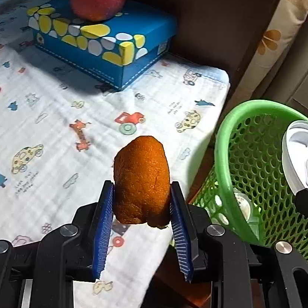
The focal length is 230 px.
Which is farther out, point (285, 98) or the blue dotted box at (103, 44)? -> Point (285, 98)
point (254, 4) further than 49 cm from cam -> No
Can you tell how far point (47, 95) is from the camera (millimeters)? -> 305 mm
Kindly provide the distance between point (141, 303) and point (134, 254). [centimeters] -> 5.0 cm
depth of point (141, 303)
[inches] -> 7.1 in
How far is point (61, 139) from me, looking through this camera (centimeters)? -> 27.0 cm
